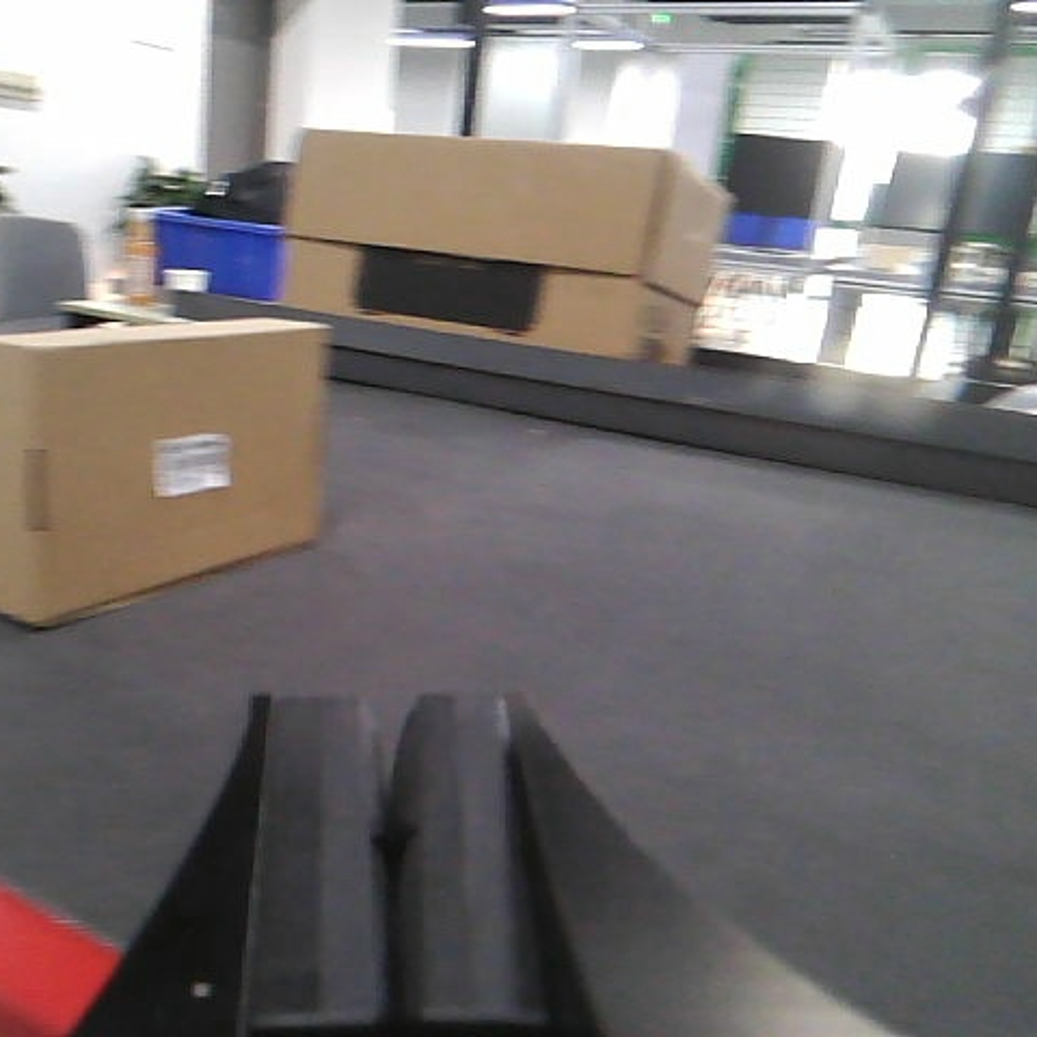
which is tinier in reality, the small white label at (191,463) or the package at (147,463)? The small white label
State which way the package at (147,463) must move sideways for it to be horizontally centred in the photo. Right
